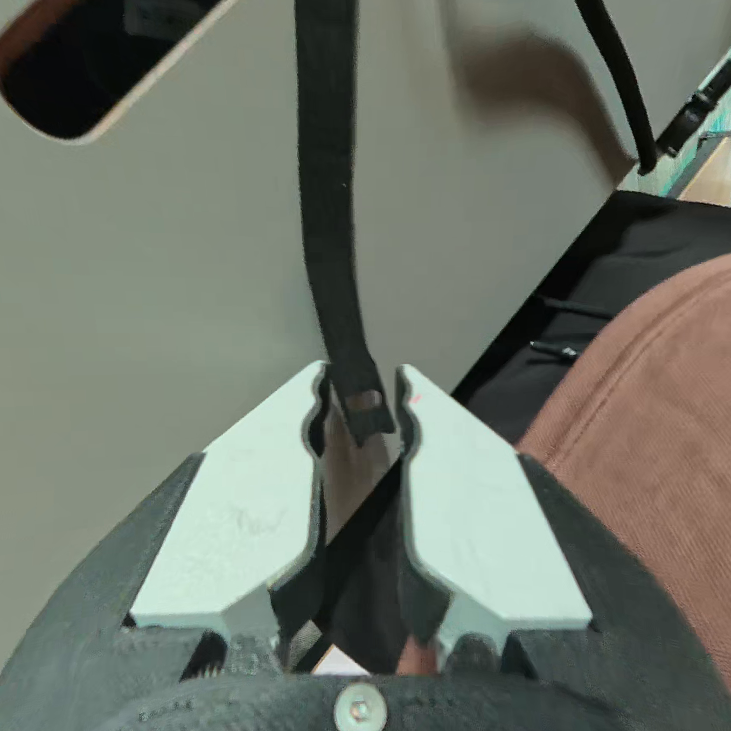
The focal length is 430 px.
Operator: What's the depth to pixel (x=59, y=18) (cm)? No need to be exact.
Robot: 10 cm from the camera.
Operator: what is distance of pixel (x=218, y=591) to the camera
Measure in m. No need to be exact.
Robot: Its depth is about 0.06 m.
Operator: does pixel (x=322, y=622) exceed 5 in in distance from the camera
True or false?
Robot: true
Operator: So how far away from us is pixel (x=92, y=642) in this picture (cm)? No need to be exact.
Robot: Roughly 6 cm from the viewpoint.
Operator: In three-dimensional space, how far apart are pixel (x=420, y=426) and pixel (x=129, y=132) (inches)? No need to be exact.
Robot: Straight line: 4 in.
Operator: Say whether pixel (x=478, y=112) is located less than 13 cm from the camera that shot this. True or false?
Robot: false
